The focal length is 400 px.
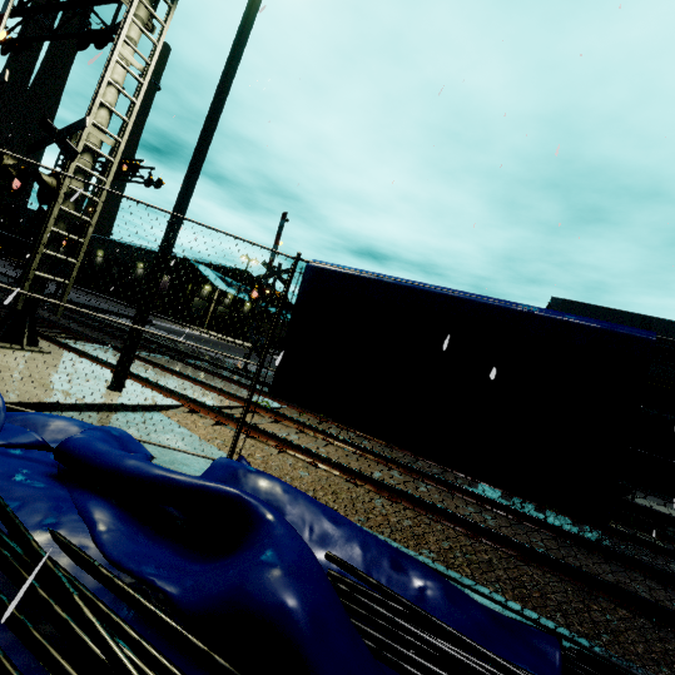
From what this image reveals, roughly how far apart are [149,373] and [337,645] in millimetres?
9106

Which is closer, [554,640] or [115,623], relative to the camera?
[115,623]

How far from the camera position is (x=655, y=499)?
2402 cm

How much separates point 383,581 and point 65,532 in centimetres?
271

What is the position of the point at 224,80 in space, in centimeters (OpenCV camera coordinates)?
(-220, -497, 757)

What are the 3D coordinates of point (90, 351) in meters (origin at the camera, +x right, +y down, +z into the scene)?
(-6.57, 0.36, 10.51)

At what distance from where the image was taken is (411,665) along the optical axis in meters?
2.82

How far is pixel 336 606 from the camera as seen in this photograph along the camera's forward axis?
2.65m

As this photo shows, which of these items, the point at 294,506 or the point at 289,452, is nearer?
the point at 294,506

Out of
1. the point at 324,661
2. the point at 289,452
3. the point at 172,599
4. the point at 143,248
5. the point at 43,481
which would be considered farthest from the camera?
the point at 143,248

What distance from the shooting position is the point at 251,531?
330 cm

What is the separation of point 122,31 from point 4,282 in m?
20.7

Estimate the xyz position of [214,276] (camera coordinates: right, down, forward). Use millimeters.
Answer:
(-16544, -8234, 53087)

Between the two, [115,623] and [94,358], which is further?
[94,358]

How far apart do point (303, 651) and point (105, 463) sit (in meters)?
2.33

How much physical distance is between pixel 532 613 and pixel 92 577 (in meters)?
4.45

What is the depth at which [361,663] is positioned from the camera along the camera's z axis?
2450mm

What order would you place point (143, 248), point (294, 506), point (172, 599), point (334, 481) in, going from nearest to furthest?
point (172, 599)
point (294, 506)
point (334, 481)
point (143, 248)

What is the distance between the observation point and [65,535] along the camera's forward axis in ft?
9.63

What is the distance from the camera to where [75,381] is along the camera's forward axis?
7.16 metres

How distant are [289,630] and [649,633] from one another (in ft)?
15.4

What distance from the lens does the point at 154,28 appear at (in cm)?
905

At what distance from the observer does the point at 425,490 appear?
7.62 m
